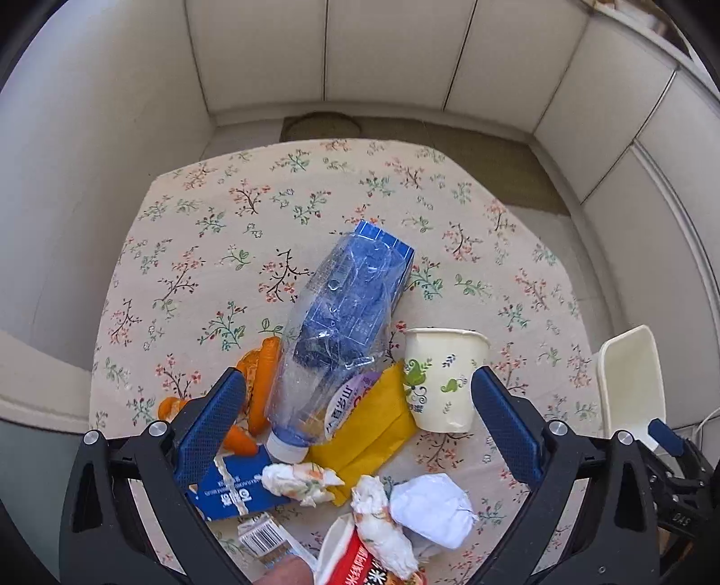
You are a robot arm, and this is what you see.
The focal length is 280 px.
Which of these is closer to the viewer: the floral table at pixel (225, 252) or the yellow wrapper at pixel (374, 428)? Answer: The yellow wrapper.
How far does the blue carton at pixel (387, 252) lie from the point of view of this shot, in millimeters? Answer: The camera is 237mm from the blue carton at pixel (387, 252).
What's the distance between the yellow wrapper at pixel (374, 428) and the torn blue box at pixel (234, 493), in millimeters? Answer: Around 131mm, point to point.
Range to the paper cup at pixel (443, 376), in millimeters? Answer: It's roughly 194mm from the lens.
